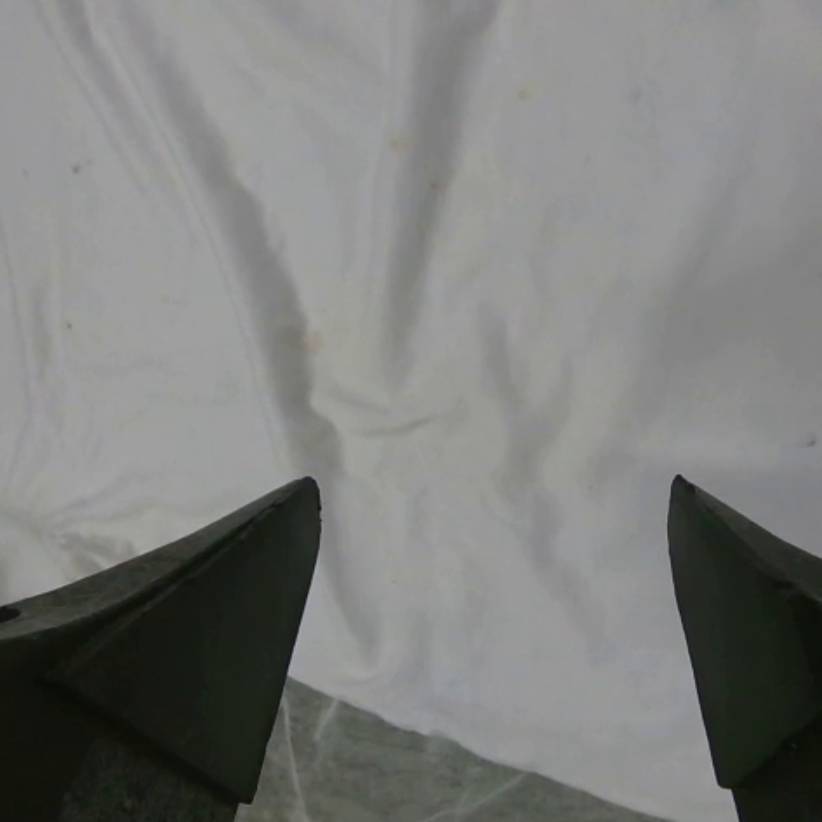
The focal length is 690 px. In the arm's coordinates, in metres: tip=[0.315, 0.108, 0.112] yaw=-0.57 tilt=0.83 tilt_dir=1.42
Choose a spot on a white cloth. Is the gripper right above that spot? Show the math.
White cloth: pixel (490, 268)
Going straight down, the gripper lands at: (620, 430)
Error right in the image ≈ -0.050 m
Error up in the image ≈ 0.057 m
Image right, in the arm's axes = (cos(yaw), sin(yaw)) = (cos(-0.57), sin(-0.57)) = (0.842, -0.540)
Image up, in the arm's axes = (-sin(yaw), cos(yaw)) = (0.540, 0.842)
Move = error right · image right + error up · image up = -0.050 · (0.842, -0.540) + 0.057 · (0.540, 0.842) = (-0.011, 0.075) m
Target = tip + move = (0.315, 0.108) + (-0.011, 0.075) = (0.304, 0.183) m
Distance to move = √((-0.011)² + 0.075²) = 0.076 m
Lined up (within 0.02 m)? 0.076 ≥ 0.02, so no
